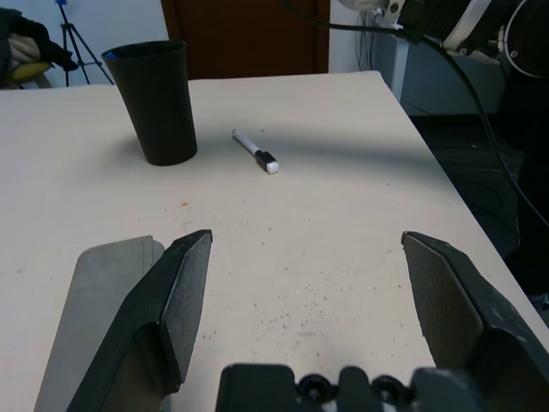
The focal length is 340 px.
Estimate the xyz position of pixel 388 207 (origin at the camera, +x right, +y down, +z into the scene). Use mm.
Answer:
(96, 1, 284)

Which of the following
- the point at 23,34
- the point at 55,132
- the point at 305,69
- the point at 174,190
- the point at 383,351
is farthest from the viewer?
the point at 305,69

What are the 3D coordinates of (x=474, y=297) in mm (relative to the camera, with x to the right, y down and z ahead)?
(48, 22, 79)

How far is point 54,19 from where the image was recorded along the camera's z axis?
5.950 feet

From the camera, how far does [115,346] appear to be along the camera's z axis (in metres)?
0.07

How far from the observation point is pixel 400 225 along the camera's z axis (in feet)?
0.87

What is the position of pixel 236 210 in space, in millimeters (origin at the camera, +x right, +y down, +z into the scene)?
(-34, 4, 297)

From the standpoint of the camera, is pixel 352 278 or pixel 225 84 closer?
pixel 352 278

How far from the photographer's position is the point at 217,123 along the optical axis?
1.519 feet

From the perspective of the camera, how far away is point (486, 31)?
24.0 centimetres

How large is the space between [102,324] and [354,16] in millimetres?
1904

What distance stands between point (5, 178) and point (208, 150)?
0.750ft

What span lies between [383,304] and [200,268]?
0.460 ft

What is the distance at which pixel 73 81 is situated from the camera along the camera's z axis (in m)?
2.02

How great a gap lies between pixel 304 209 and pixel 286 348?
0.428ft

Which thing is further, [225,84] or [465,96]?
[465,96]

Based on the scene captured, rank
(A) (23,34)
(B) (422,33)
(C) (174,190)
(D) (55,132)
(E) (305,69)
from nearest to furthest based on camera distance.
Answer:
(B) (422,33)
(C) (174,190)
(D) (55,132)
(A) (23,34)
(E) (305,69)

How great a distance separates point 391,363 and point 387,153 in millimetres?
238

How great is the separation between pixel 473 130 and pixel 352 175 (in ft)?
6.48

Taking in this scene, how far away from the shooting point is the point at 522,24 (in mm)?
228

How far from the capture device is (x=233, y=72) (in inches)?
77.02

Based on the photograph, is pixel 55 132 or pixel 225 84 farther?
pixel 225 84

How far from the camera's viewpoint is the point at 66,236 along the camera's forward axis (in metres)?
0.28
